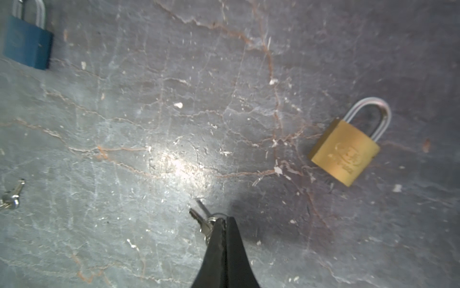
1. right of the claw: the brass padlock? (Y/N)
Y
